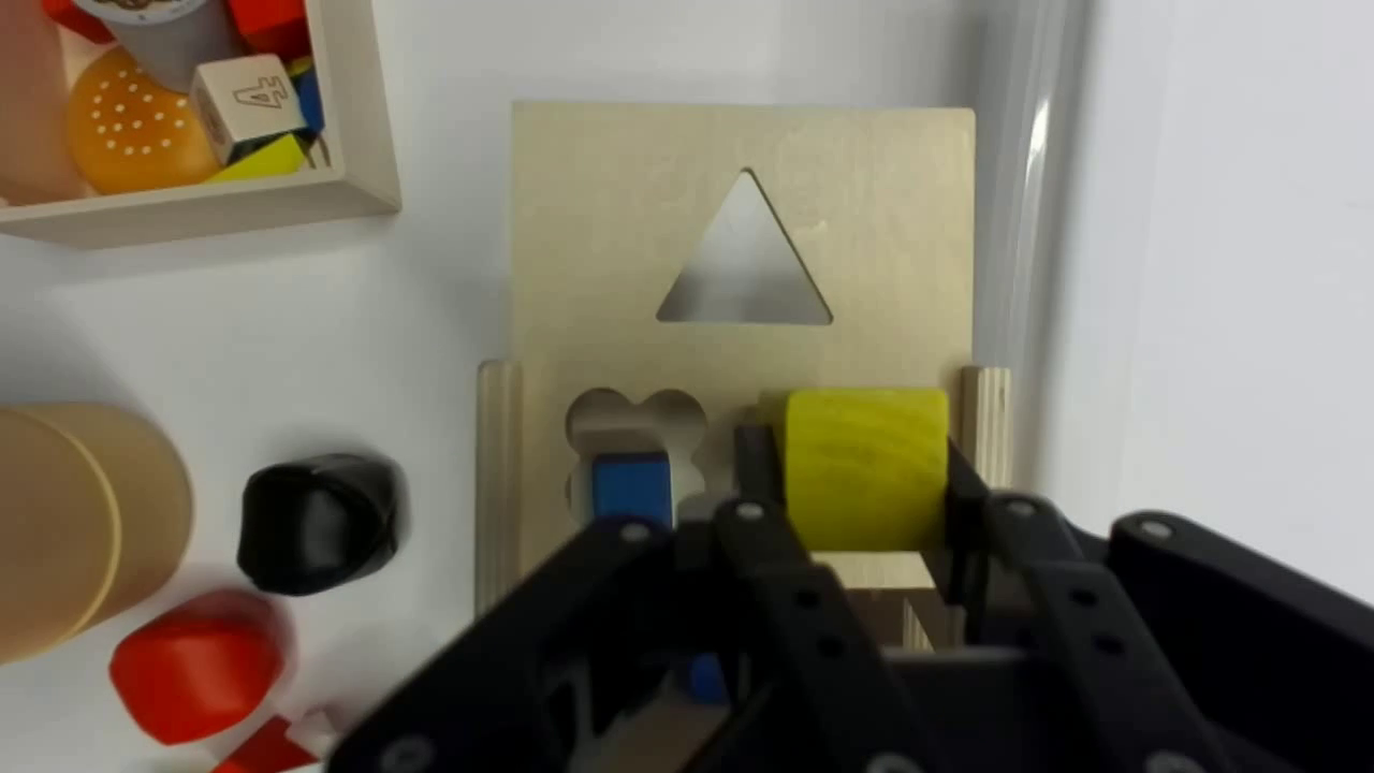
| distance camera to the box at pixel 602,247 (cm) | 21.2 |
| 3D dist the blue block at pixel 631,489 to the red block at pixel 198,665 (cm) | 17.8 |
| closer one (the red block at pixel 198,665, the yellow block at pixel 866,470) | yellow block |
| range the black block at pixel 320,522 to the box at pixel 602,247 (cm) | 16.8 |
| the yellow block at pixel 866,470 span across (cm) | 3.0 |
